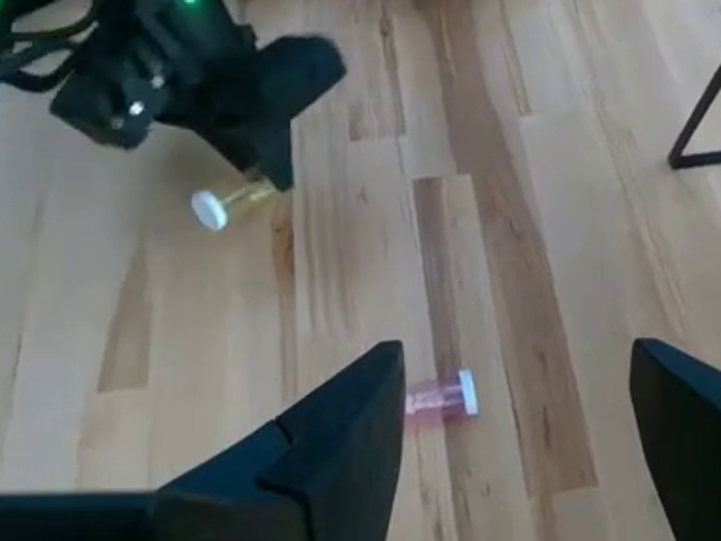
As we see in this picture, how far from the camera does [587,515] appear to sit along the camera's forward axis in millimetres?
347

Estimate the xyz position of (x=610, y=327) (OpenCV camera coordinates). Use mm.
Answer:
(167, 38, 390)

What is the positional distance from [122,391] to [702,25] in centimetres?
53.4

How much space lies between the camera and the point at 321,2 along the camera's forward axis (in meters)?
0.540

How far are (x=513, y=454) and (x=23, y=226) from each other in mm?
373

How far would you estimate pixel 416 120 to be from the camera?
0.478 metres

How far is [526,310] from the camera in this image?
0.403m

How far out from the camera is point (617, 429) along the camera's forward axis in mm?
363

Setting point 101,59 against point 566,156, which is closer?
point 101,59

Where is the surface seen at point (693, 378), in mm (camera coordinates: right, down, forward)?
(47, 15, 80)

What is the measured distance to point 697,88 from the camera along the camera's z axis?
461 mm

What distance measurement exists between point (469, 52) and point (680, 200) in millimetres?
210

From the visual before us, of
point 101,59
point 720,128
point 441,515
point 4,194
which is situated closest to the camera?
point 101,59

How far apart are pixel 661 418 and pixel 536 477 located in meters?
0.299

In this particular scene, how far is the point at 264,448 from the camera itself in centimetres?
7.0

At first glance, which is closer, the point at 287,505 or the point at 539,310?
the point at 287,505

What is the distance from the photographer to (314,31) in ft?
1.730

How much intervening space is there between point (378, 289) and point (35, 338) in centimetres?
22.3

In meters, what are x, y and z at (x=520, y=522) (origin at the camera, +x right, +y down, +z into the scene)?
(0.094, 0.148, 0.351)

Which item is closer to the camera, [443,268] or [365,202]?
[443,268]

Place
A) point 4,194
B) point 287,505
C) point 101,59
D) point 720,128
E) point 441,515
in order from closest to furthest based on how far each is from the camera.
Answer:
point 287,505 < point 101,59 < point 441,515 < point 720,128 < point 4,194

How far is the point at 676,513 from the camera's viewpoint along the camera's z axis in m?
0.082

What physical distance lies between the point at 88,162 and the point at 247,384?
8.58 inches
